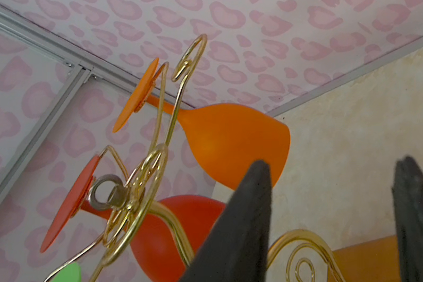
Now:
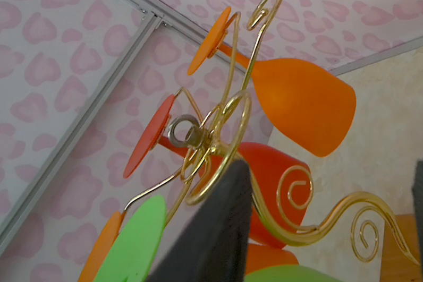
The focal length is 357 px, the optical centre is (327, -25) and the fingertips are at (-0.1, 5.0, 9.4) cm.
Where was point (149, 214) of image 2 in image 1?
out of view
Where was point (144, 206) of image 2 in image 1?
[56, 281]
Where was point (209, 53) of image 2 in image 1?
[136, 107]
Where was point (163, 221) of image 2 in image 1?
out of view
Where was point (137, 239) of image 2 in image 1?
out of view
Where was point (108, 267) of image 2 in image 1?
out of view
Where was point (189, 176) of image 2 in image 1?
[112, 238]
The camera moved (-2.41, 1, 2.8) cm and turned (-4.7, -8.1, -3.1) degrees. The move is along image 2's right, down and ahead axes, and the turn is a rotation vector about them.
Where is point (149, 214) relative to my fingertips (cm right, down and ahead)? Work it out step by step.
Same point in image 1: out of view, so can't triangulate
Depth ≈ 20.3 cm
Right of the camera ≈ -10.2 cm
Down from the camera ≈ 12.7 cm
Offset = (right, down, depth) - fingertips = (-10.2, 12.7, 20.3) - (-0.1, 5.0, 9.4) = (-10.1, 7.7, 10.9) cm
Is that point where the fingertips would close? no
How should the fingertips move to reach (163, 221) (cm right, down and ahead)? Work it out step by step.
Same point in image 1: out of view, so can't triangulate
Depth ≈ 18.6 cm
Right of the camera ≈ -8.6 cm
Down from the camera ≈ 12.0 cm
Offset = (right, down, depth) - fingertips = (-8.6, 12.0, 18.6) - (-0.1, 5.0, 9.4) = (-8.5, 7.0, 9.2) cm
Is that point where the fingertips would close? no
